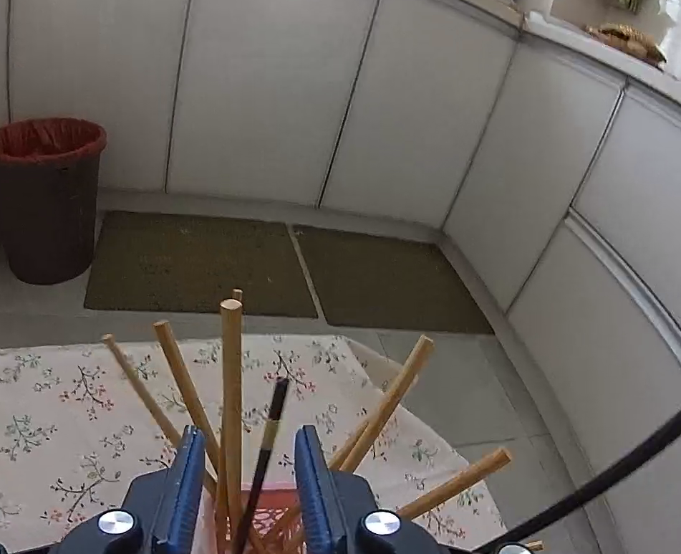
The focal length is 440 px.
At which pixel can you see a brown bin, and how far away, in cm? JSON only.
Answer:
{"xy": [42, 197], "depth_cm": 65.2}

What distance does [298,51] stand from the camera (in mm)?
900

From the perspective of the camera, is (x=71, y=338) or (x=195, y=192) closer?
(x=71, y=338)

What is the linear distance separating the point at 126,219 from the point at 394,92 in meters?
0.746

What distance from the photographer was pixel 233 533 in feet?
0.734

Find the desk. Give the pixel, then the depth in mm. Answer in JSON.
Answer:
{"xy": [24, 459], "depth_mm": 275}

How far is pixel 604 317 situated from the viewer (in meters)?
0.775

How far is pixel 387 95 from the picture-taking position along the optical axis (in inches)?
40.35

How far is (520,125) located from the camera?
1.019m

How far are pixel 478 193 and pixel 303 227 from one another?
50.3 cm

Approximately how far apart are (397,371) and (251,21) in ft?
2.493

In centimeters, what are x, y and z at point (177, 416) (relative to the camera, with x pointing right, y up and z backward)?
(-14.3, -12.3, -36.0)

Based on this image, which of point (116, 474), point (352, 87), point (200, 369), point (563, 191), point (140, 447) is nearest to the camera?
point (116, 474)

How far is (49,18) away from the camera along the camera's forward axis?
0.667 meters

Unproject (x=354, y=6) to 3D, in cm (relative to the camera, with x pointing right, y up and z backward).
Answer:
(6.1, 60.7, -86.3)

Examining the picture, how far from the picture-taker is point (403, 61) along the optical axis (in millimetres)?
974

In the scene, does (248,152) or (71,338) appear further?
(248,152)

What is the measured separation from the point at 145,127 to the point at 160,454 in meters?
0.815

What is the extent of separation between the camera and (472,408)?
88.8 cm
